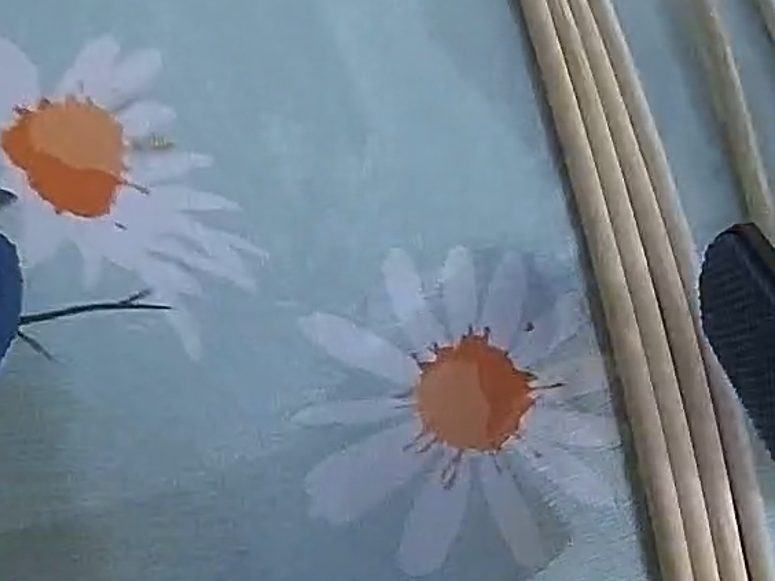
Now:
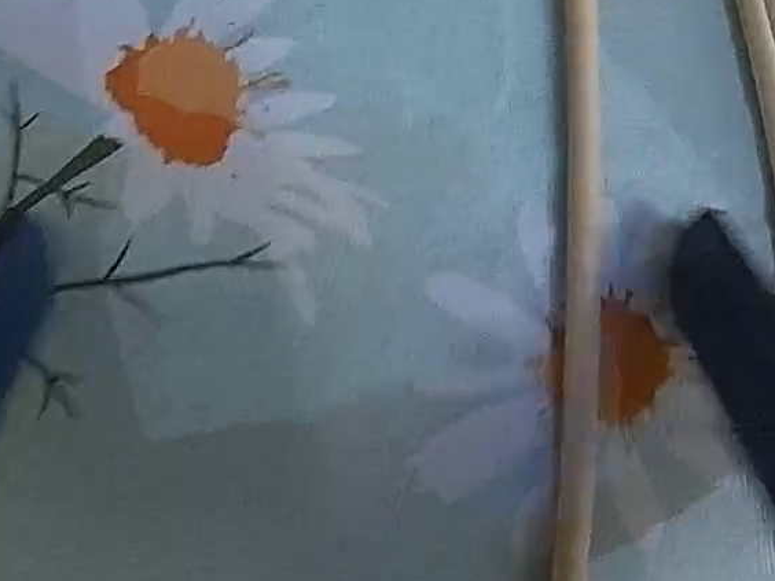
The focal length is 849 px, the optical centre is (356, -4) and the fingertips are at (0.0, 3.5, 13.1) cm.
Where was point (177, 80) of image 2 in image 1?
[68, 139]
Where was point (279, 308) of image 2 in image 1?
[168, 345]
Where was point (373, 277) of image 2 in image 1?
[254, 318]
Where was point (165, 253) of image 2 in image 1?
[58, 295]
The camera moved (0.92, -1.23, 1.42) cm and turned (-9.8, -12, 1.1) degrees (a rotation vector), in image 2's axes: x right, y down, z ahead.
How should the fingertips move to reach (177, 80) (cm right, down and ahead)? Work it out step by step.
Same point in image 1: (68, 139)
Lens distortion: too large to triangulate
Estimated depth ≈ 12.8 cm
Right of the camera = (x − centre x) × depth ÷ focal length = (177 − 356) × 12.8 ÷ 849 = -2.7 cm
Down from the camera = (y − centre y) × depth ÷ focal length = (80 − (-4)) × 12.8 ÷ 849 = 1.3 cm
Offset = (right, down, depth) − fingertips = (-2.7, 1.3, 12.8) − (0.0, 3.5, 13.1) = (-2.7, -2.2, -0.3) cm
Is that point where the fingertips would close? no
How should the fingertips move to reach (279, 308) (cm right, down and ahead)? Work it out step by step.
Same point in image 1: (168, 345)
Lens distortion: too large to triangulate
Estimated depth ≈ 11.4 cm
Right of the camera ≈ -1.1 cm
Down from the camera ≈ 4.4 cm
Offset = (right, down, depth) − fingertips = (-1.1, 4.4, 11.4) − (0.0, 3.5, 13.1) = (-1.1, 0.9, -1.7) cm
Is that point where the fingertips would close? yes
